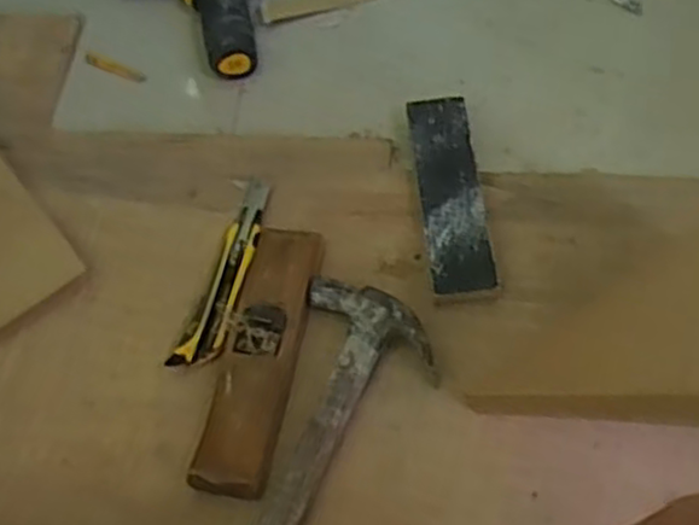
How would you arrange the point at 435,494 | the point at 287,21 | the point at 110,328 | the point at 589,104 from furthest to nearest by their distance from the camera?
the point at 287,21, the point at 589,104, the point at 110,328, the point at 435,494

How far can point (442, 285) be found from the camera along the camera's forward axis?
740mm

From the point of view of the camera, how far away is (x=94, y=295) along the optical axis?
2.544 feet

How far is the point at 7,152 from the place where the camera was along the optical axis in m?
0.874

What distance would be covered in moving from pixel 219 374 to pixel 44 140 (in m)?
0.343

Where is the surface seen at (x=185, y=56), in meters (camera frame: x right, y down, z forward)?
(-0.180, -0.228, 0.957)

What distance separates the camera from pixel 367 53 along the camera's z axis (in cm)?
91.2

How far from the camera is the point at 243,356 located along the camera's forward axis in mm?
719

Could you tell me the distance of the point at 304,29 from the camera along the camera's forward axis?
3.111 feet

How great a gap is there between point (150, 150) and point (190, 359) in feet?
0.809

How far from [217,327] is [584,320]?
311 mm

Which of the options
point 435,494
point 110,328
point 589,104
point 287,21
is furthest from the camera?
point 287,21

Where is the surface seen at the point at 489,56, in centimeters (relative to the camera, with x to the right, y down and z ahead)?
(14.9, -22.0, 89.9)

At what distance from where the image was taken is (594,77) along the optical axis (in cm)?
87.5

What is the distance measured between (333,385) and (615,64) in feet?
1.522

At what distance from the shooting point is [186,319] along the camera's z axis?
758mm

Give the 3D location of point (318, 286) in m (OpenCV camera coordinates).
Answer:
(-0.026, 0.021, 0.743)

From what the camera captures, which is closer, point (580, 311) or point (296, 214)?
point (580, 311)

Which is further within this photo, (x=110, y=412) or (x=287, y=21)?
(x=287, y=21)

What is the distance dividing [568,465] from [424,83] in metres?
0.424

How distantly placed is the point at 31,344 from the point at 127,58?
14.58 inches

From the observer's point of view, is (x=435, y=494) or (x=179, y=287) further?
(x=179, y=287)

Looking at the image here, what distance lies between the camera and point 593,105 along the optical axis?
85.9 centimetres
